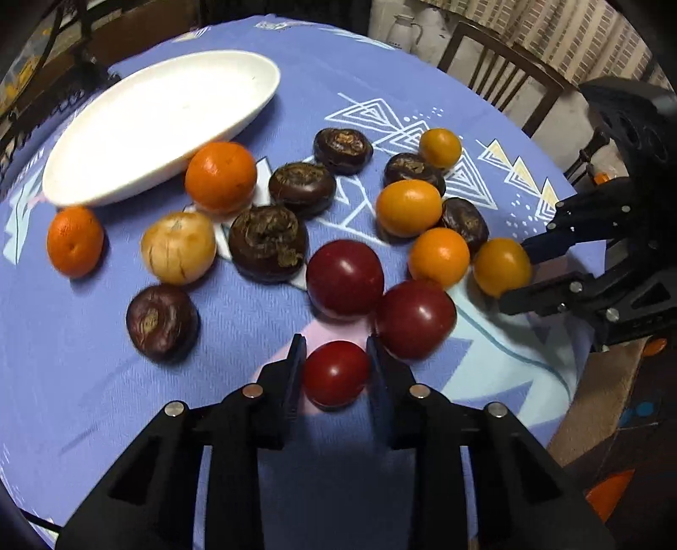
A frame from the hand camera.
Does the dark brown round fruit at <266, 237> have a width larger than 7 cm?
No

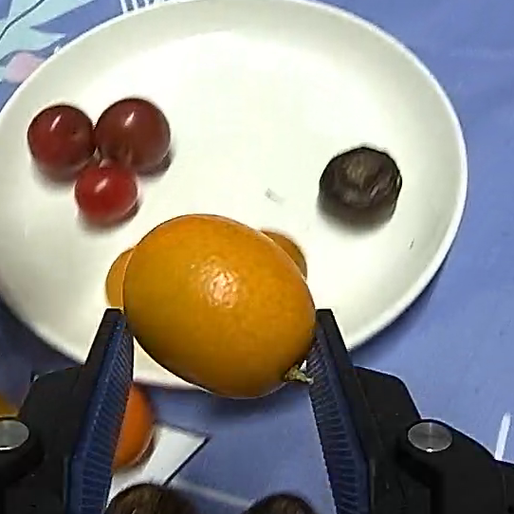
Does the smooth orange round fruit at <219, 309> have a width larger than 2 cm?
Yes

